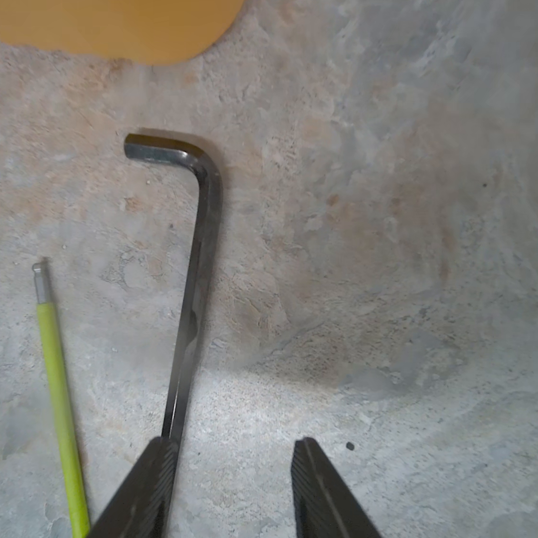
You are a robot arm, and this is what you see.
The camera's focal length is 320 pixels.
### wrist camera: gripper needs up or down to point at the hex key @ [199, 263]?
up

### Looking down the gripper's axis, how far ahead of the tips is the hex key @ [199, 263]? Roughly is fine.
70 mm

